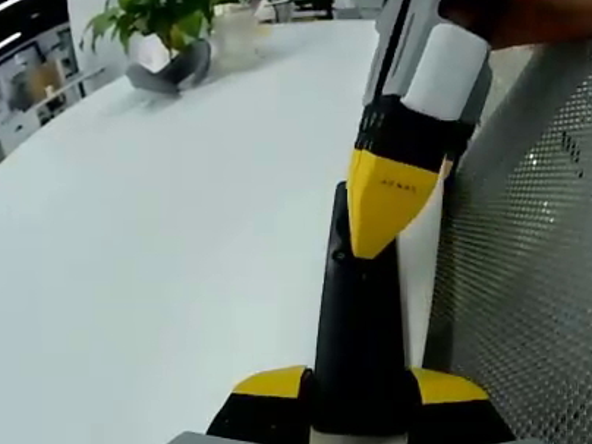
By my estimate, the surface at (563, 361) is eight centimetres from the camera.
Going straight from the surface at (459, 91) to the surface at (302, 320) covers thirteen centimetres.
From where the picture was taken, the surface at (337, 229) is about seventeen centimetres away.
